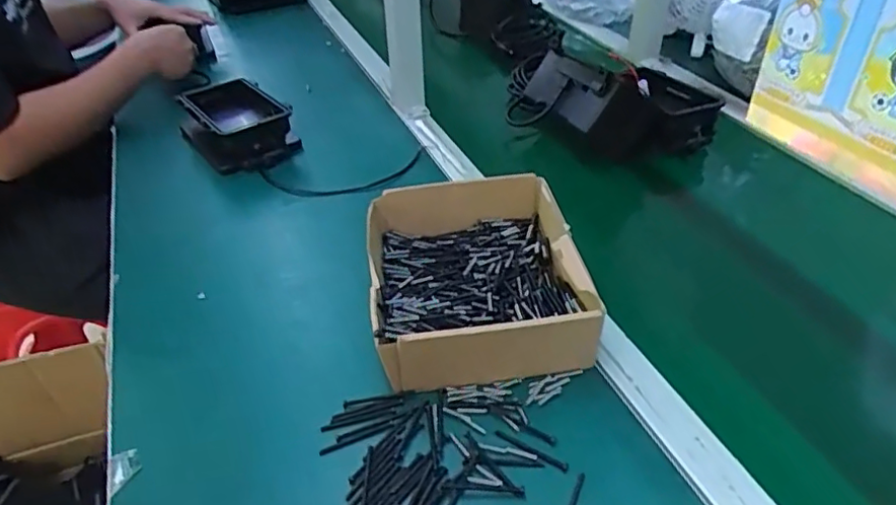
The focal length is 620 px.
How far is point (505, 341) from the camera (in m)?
0.55
